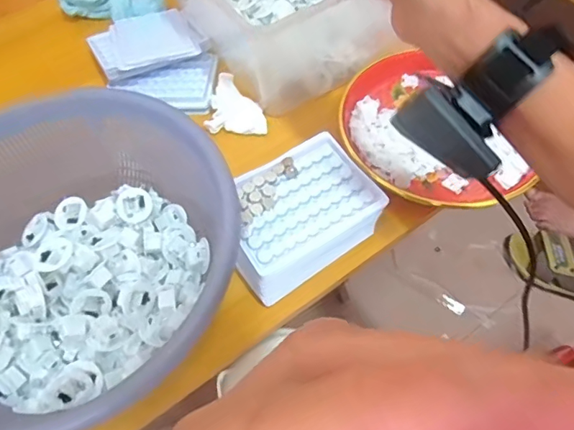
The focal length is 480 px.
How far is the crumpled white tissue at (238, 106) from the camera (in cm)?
55.0
